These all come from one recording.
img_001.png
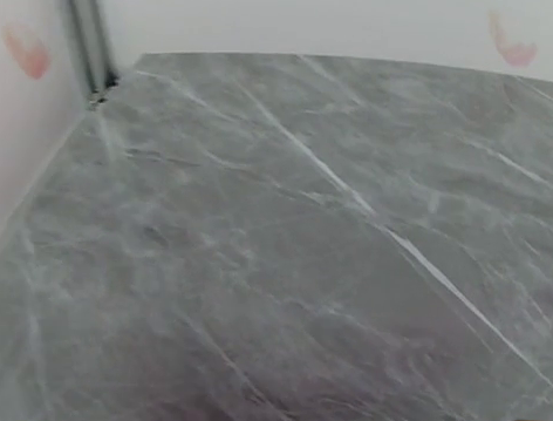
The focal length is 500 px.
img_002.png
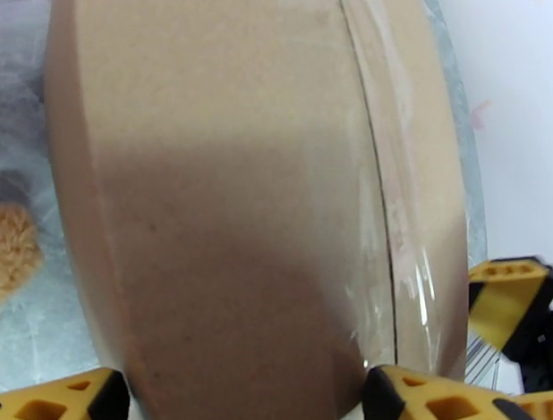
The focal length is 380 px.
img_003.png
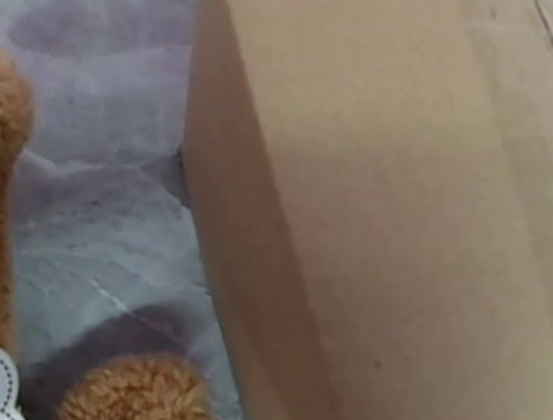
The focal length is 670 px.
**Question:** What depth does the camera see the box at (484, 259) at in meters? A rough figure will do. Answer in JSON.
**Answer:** {"estimate_m": 0.12}

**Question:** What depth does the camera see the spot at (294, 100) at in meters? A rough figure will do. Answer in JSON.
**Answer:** {"estimate_m": 0.13}

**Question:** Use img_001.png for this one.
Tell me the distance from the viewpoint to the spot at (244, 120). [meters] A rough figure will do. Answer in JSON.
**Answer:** {"estimate_m": 0.37}

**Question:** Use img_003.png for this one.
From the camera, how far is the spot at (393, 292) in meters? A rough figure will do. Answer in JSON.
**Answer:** {"estimate_m": 0.12}

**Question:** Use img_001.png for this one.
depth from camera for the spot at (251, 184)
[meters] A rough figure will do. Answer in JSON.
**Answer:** {"estimate_m": 0.32}

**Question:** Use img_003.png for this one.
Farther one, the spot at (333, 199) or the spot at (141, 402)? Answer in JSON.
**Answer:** {"estimate": "spot at (141, 402)"}

